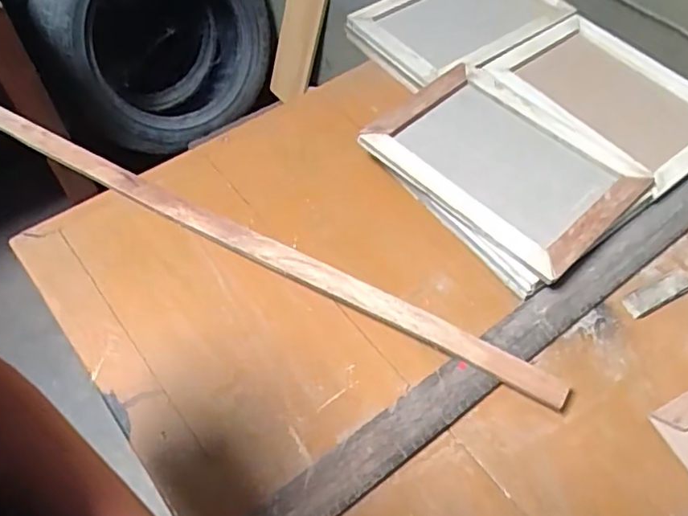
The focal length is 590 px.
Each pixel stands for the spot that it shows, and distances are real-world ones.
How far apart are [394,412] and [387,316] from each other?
10.3 centimetres

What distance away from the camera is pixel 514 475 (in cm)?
55.4

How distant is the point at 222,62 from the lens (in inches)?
68.79

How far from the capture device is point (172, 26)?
5.357ft

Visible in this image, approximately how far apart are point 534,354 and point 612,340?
0.093 m

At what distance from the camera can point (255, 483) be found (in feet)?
1.785

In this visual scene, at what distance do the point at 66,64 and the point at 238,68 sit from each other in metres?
0.482

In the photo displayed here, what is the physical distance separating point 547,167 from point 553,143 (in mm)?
40

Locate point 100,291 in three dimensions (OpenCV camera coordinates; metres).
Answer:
(-0.268, 0.037, 0.651)

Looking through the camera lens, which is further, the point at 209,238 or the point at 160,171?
the point at 160,171

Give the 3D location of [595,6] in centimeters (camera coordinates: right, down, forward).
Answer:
(44.1, -43.9, 101.6)

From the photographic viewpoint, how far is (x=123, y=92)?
1528mm

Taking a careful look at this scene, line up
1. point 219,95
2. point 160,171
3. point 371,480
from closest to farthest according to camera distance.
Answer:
point 371,480 < point 160,171 < point 219,95

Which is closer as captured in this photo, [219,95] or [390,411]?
[390,411]

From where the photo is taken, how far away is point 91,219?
2.344 feet

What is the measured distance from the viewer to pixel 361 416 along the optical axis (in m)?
0.576

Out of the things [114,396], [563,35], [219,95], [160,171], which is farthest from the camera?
[219,95]

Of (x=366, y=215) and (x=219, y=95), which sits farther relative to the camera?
(x=219, y=95)

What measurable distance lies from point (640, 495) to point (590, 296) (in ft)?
0.677

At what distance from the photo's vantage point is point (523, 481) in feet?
1.807

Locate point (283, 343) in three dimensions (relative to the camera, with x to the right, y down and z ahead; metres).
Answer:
(-0.065, 0.091, 0.627)

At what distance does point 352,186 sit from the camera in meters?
0.745

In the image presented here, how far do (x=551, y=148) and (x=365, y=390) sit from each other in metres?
0.374
